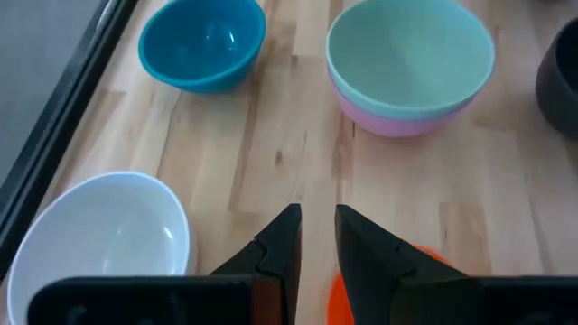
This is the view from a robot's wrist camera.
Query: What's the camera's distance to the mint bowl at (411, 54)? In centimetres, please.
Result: 32.5
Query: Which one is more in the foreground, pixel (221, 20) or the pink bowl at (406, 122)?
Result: pink bowl at (406, 122)
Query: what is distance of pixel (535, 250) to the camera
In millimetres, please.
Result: 269
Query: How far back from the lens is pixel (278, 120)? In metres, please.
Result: 0.356
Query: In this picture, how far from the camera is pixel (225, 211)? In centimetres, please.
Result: 31.6
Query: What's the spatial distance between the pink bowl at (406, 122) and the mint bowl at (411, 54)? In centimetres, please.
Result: 11.6
